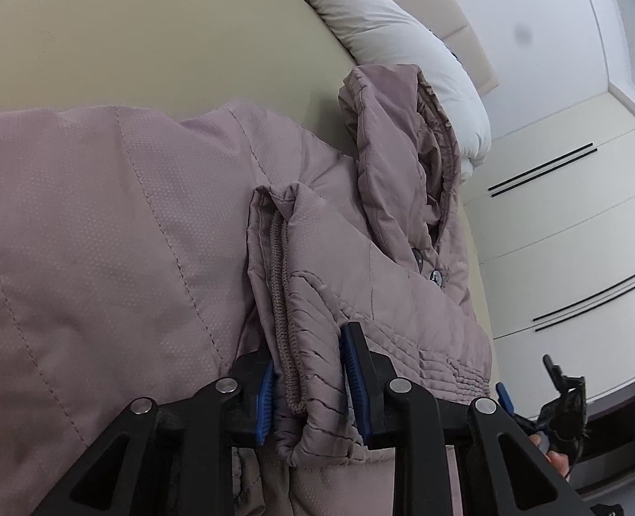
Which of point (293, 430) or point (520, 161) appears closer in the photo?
point (293, 430)

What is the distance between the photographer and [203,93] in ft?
0.621

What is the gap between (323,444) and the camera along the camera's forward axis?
3.50 inches

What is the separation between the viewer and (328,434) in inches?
3.54

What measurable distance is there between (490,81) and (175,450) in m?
2.178

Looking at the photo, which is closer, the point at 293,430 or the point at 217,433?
the point at 217,433

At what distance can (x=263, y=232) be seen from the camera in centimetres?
13.8

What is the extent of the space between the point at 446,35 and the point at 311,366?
1862 millimetres

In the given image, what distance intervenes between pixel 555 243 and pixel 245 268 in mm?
1850

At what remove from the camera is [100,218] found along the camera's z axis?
83 mm

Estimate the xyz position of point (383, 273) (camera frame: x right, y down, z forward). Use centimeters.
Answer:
(4.0, 0.9, 17.1)

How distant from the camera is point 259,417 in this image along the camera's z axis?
0.073 metres

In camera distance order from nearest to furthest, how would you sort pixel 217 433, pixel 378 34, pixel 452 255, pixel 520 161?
pixel 217 433, pixel 452 255, pixel 378 34, pixel 520 161

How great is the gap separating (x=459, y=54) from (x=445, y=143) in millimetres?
1518

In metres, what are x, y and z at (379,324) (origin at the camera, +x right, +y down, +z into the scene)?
(0.033, 0.036, 0.149)

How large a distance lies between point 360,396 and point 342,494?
0.307ft

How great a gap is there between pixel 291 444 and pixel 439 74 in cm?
80.6

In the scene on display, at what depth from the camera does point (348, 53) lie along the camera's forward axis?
2.143 feet

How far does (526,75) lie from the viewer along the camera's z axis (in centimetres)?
130.2

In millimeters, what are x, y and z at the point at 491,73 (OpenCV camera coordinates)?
(1161, -1225, 1337)

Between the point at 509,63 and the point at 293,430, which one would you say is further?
the point at 509,63

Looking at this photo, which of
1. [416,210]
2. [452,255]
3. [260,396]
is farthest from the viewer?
[452,255]

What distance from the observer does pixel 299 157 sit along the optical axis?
197mm
